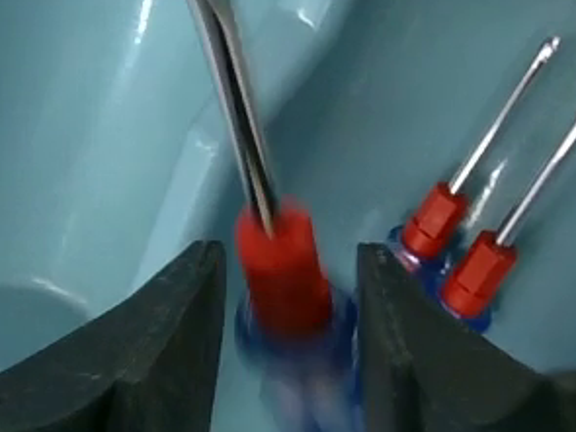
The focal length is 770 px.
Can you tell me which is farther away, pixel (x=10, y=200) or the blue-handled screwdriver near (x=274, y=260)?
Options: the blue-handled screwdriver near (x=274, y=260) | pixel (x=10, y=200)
pixel (x=10, y=200)
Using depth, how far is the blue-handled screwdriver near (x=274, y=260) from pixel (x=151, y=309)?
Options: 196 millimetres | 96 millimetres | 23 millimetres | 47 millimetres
47 millimetres
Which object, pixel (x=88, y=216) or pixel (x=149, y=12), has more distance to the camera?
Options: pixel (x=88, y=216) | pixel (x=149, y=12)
pixel (x=88, y=216)
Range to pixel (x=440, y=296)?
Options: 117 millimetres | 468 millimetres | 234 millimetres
234 millimetres
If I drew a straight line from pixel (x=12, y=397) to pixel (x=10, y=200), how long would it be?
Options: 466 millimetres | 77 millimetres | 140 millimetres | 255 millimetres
255 millimetres
